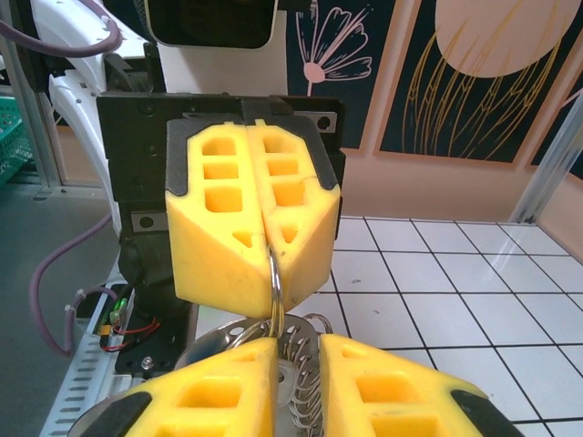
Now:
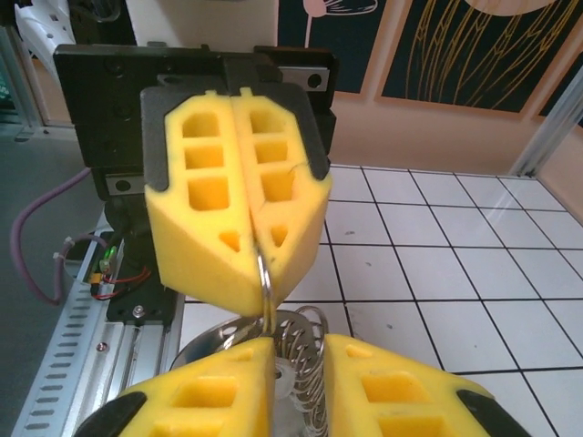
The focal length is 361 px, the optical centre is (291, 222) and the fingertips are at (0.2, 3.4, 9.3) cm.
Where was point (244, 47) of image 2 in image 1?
[260, 95]
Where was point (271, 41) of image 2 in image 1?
[282, 93]
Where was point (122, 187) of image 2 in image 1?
[145, 223]
